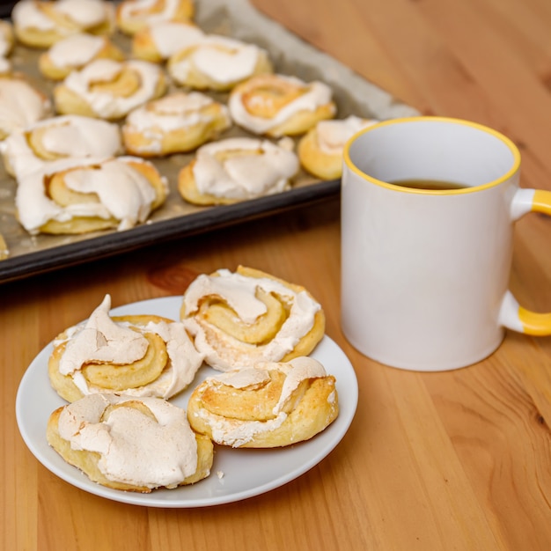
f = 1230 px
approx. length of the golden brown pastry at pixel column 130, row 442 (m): 0.072
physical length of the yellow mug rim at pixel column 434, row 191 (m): 0.086
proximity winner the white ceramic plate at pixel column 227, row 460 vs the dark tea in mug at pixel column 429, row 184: white ceramic plate
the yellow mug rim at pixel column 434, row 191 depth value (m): 0.564
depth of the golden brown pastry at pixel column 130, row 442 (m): 0.522
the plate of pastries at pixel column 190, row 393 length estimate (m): 0.152
